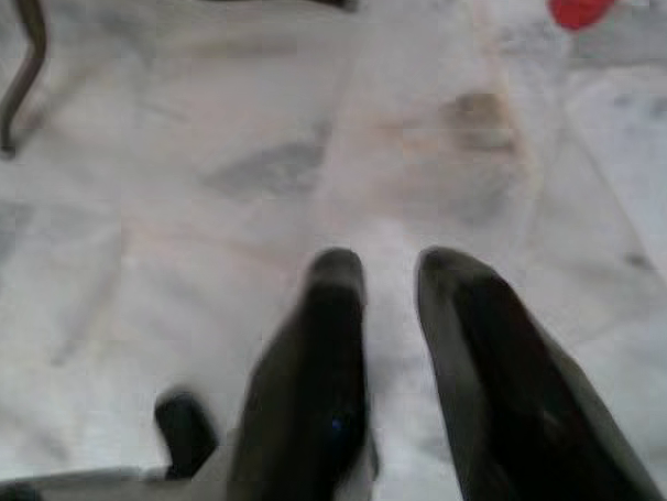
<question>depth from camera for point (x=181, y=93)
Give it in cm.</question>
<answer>81.3 centimetres</answer>
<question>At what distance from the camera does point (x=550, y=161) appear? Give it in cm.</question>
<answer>65.6 centimetres</answer>
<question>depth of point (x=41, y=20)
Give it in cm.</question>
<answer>57.9 centimetres</answer>
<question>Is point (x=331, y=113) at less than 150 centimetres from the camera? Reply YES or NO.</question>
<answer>YES</answer>
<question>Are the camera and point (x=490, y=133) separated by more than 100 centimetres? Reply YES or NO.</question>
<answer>NO</answer>
